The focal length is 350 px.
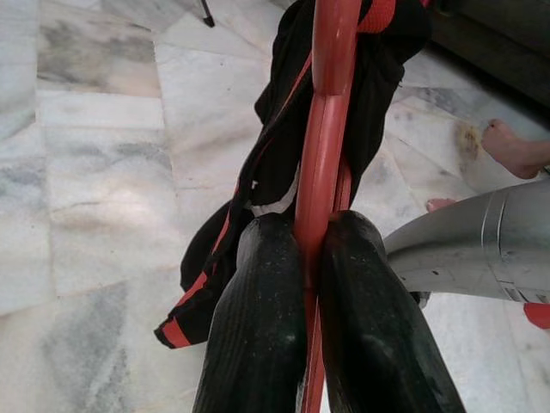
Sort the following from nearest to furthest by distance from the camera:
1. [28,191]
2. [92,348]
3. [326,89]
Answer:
[326,89] < [92,348] < [28,191]

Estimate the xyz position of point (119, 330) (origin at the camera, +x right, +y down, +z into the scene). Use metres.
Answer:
(-0.322, 0.250, 0.705)

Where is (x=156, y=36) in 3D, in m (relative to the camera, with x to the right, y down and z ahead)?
(-0.394, -0.546, 1.122)

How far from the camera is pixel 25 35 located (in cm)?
101.0

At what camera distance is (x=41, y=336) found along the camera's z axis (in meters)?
0.675

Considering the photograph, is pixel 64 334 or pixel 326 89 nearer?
pixel 326 89

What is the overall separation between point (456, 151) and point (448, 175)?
12.1 cm

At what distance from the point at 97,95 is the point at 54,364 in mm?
685

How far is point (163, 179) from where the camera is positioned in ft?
2.921

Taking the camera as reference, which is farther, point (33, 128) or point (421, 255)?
point (33, 128)

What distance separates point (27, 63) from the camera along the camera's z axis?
968mm

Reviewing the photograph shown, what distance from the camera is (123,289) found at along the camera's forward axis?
0.745 meters

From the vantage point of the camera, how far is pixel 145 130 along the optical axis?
94.8cm

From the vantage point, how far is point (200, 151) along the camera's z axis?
95.3cm

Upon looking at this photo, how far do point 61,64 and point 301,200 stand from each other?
3.842 ft

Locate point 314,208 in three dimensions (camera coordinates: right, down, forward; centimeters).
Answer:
(0.8, 0.0, 8.4)

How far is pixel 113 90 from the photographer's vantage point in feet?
3.233

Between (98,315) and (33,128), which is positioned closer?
(98,315)

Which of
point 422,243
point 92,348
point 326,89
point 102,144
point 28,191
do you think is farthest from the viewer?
point 102,144

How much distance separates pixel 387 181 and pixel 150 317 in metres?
0.734

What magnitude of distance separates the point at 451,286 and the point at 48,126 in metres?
0.977

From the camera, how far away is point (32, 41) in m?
1.005

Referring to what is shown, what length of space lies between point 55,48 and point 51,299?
0.739 metres
